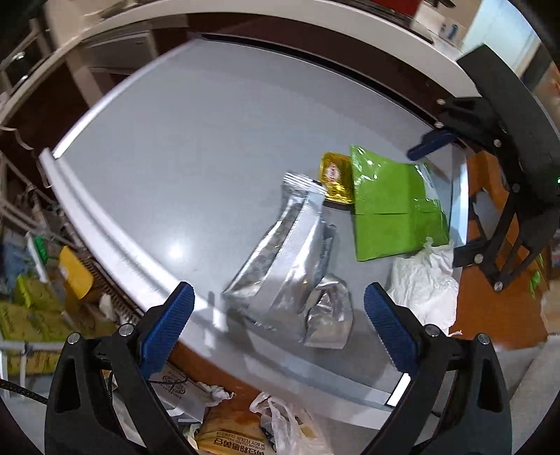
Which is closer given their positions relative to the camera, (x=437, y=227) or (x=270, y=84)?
(x=437, y=227)

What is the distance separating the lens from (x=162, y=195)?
16.9cm

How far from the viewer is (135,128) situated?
0.647 ft

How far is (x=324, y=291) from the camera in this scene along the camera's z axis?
5.37 inches

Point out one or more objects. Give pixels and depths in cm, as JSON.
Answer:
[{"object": "silver foil pouch", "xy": [287, 252], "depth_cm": 13.8}, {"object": "grey table", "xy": [196, 147], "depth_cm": 18.9}]

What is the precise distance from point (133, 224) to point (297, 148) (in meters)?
0.17

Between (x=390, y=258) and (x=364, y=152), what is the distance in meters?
0.09

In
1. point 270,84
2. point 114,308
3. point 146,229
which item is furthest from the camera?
point 114,308

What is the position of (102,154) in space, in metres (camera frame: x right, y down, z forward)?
(-0.211, -0.089, 0.182)

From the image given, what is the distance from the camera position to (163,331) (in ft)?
0.23

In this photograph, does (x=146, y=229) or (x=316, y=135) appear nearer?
(x=146, y=229)

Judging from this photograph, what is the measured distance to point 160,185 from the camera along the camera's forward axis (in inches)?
6.77

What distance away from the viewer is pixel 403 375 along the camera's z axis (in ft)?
0.41

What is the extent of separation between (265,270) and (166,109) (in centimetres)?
22.8

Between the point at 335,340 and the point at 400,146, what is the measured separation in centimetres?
22.3

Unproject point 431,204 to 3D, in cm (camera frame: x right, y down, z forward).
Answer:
(14.1, -2.1, 15.9)

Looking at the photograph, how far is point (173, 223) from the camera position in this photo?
0.528 ft

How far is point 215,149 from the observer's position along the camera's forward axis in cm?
18.9
